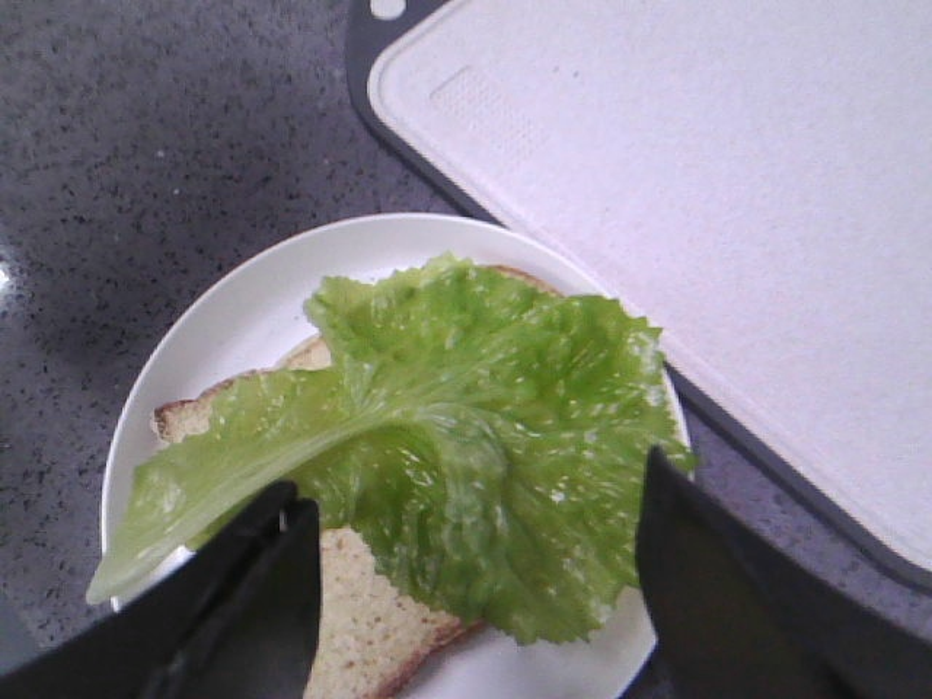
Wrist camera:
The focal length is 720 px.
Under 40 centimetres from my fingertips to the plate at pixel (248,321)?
Yes.
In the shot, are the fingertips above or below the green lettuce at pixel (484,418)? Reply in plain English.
In the shot, the fingertips are below the green lettuce at pixel (484,418).
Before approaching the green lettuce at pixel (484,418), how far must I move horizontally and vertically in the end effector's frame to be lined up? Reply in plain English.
The in-plane displacement from the gripper axis to the green lettuce at pixel (484,418) amounts to 0.3 centimetres right and 2.5 centimetres down.
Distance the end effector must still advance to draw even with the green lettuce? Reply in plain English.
The forward offset of the green lettuce from the gripper's fingertips along the gripper's axis is 8.7 centimetres.
